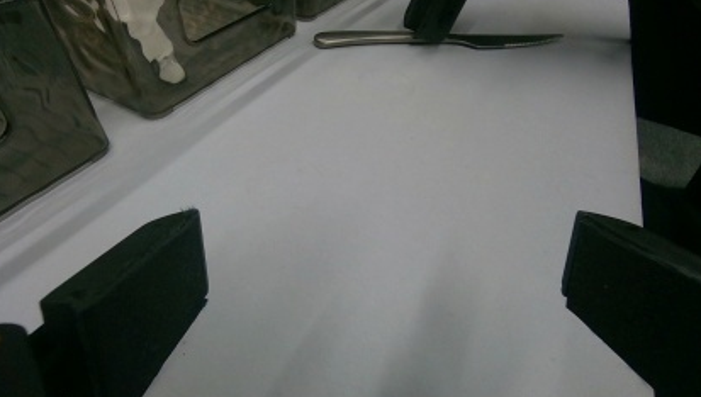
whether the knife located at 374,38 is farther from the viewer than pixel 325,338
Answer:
Yes.
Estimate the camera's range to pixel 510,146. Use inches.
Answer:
9.1 inches.
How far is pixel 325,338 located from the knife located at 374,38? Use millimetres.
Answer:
248 millimetres.
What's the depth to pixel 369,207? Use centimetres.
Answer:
18.5 centimetres.
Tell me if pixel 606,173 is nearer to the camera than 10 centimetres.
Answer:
No.
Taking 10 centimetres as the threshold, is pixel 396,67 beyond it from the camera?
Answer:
Yes.
